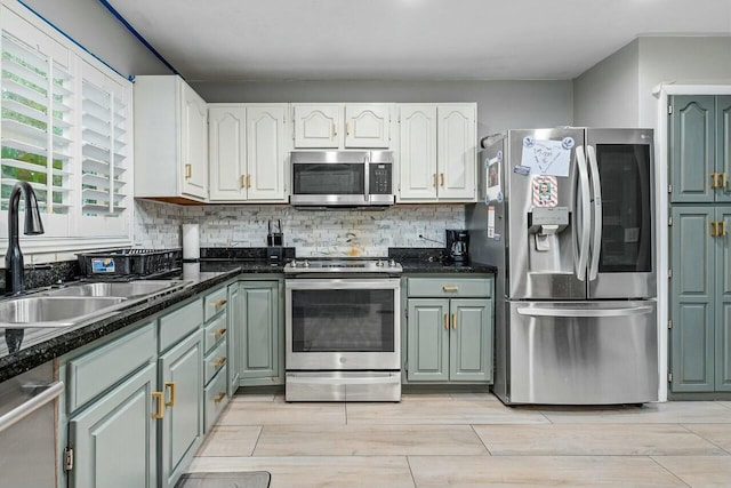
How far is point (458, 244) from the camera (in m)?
3.88
